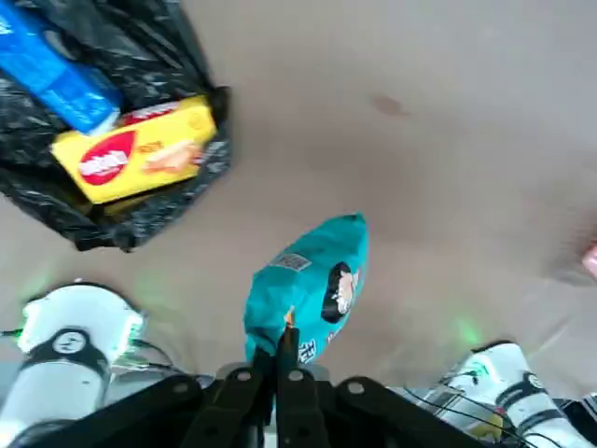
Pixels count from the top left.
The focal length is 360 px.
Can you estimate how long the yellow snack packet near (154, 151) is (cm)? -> 20.1 centimeters
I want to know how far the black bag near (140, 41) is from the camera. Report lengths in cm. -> 38.6 centimeters
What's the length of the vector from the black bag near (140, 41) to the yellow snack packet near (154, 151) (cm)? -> 13.4 centimeters
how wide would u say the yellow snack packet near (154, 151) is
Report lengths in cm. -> 10.0 centimeters
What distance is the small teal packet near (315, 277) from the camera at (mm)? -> 166 millimeters
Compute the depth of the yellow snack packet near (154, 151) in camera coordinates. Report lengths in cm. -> 47.2 centimeters
